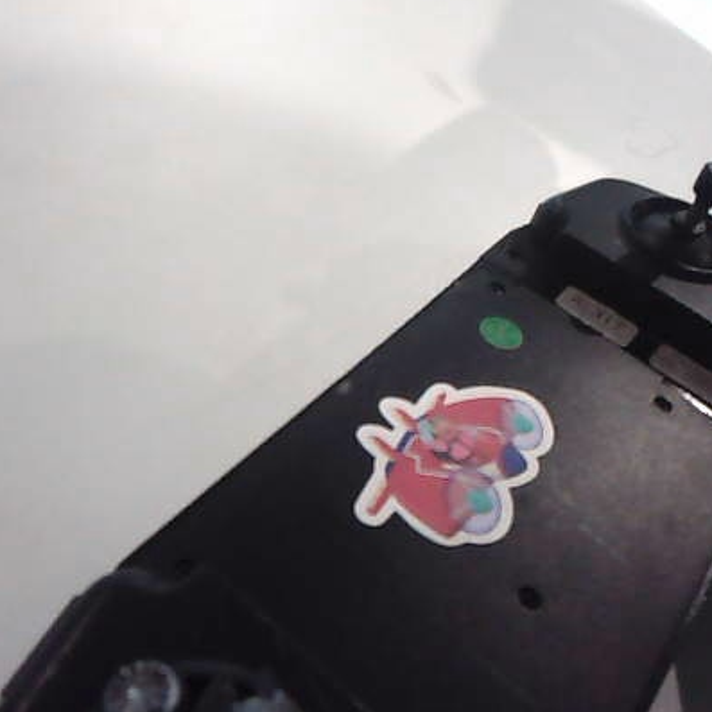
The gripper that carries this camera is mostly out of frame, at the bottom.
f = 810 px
### Tell me the along-axis distance from the gripper's tips to the reddish sticker.
0.070 meters.

### what's the side-to-side gap from the fingers to the reddish sticker
0.035 meters to the right.

